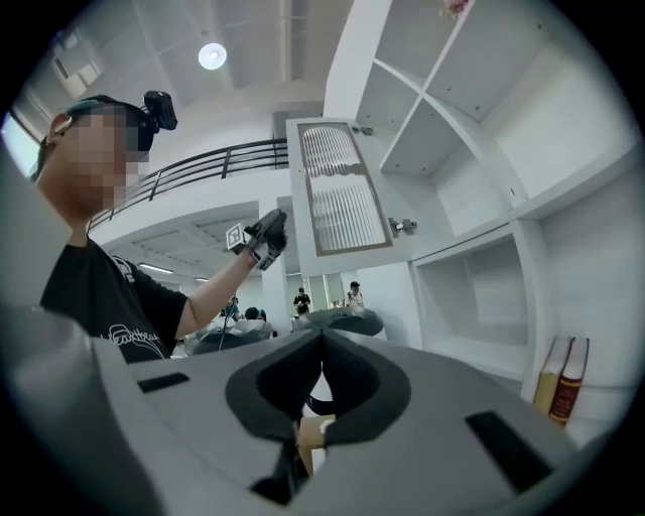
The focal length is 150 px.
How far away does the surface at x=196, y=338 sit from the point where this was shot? about 0.62 m
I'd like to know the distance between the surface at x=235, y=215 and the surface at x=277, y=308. about 1.83 m
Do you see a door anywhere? yes
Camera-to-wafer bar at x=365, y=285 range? There isn't a wafer bar in this view.
